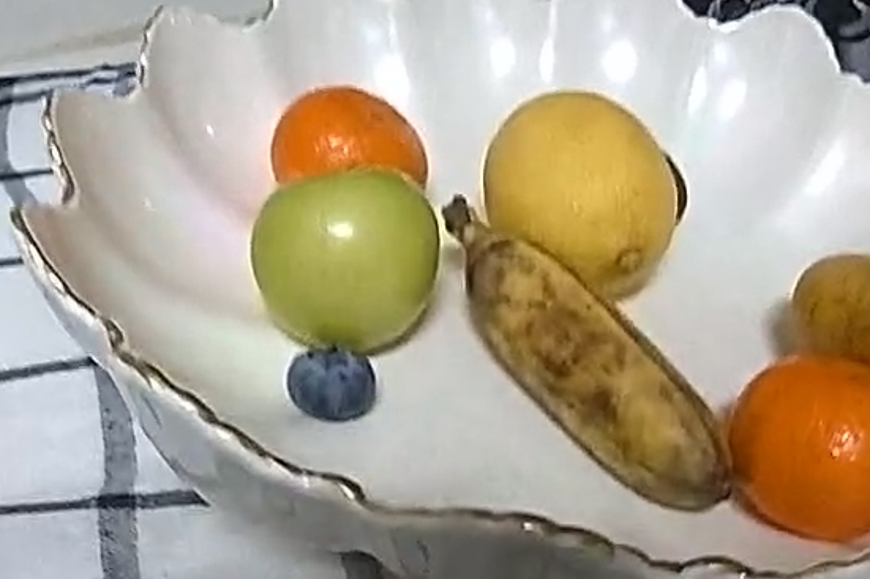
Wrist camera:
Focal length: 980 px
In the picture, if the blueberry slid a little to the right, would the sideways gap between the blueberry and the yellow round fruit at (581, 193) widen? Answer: No.
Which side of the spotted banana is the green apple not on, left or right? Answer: Right.
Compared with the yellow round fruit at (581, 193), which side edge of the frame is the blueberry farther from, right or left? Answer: Right.
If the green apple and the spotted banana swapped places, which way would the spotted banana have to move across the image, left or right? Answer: Left.
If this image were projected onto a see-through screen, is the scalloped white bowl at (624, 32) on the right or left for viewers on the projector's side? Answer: Right.
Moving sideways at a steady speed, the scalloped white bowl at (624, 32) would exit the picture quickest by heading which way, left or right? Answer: Right.
